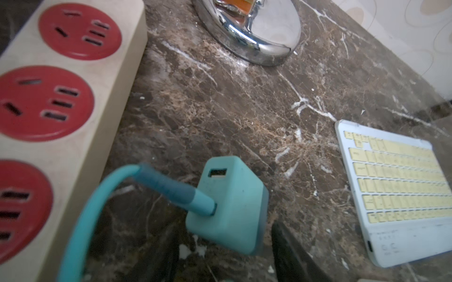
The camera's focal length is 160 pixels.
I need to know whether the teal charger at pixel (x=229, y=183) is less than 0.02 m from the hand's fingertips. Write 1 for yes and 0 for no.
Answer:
0
